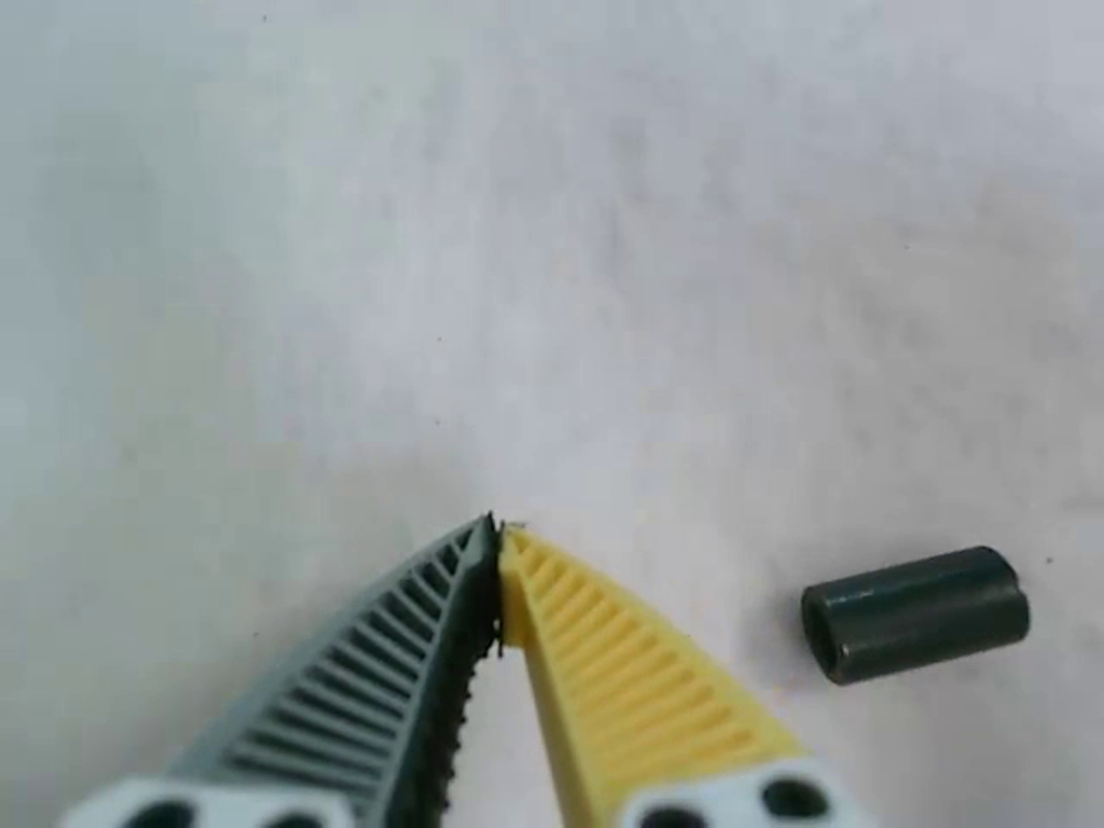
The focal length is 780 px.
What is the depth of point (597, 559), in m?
0.150
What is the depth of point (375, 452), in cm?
15.8
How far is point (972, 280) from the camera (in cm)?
15.8
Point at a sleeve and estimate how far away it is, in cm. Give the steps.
Position in the image: (916, 613)
Opposite edges: (808, 641), (1019, 588)
Size in the image = sqrt((1019 - 808)^2 + (641 - 588)^2) = 218 px
Physical size ≈ 3.7 cm
Distance from the camera = focal length * physical size / size in the image = 780 * 3.7 / 218 = 13.2 cm
